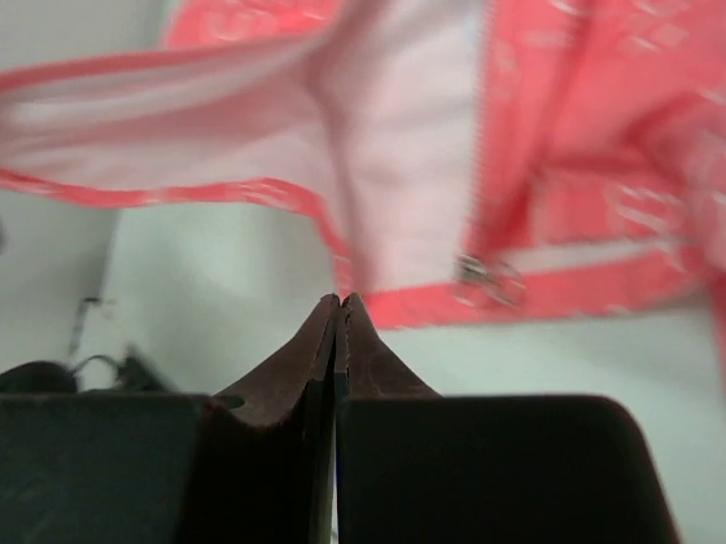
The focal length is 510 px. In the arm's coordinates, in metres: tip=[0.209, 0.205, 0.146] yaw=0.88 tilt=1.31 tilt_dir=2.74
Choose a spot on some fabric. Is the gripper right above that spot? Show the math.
Fabric: at (526, 109)
Going straight down, the gripper lands at: (558, 339)
Error right in the image ≈ 0.019 m, after correcting for the viewing angle (in raw pixels, the point is left of the landing spot)
Error up in the image ≈ 0.093 m
Image right, in the arm's axes = (cos(yaw), sin(yaw)) = (cos(0.88), sin(0.88)) = (0.637, 0.771)
Image up, in the arm's axes = (-sin(yaw), cos(yaw)) = (-0.771, 0.637)
Move = error right · image right + error up · image up = 0.019 · (0.637, 0.771) + 0.093 · (-0.771, 0.637) = (-0.060, 0.074) m
New position = tip + move = (0.209, 0.205) + (-0.060, 0.074) = (0.149, 0.279) m
Distance to move = √((-0.060)² + 0.074²) = 0.095 m
Lined up (within 0.02 m)? 0.095 ≥ 0.02, so no
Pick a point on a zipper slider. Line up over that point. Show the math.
Zipper slider: at (503, 284)
Going straight down, the gripper lands at: (558, 339)
Error right in the image ≈ -0.021 m
Error up in the image ≈ 0.028 m
Image right, in the arm's axes = (cos(yaw), sin(yaw)) = (cos(0.88), sin(0.88)) = (0.637, 0.771)
Image up, in the arm's axes = (-sin(yaw), cos(yaw)) = (-0.771, 0.637)
Move = error right · image right + error up · image up = -0.021 · (0.637, 0.771) + 0.028 · (-0.771, 0.637) = (-0.035, 0.002) m
New position = tip + move = (0.209, 0.205) + (-0.035, 0.002) = (0.174, 0.207) m
Distance to move = √((-0.035)² + 0.002²) = 0.035 m
Lined up to begin with (within 0.02 m)? 0.035 ≥ 0.02, so no
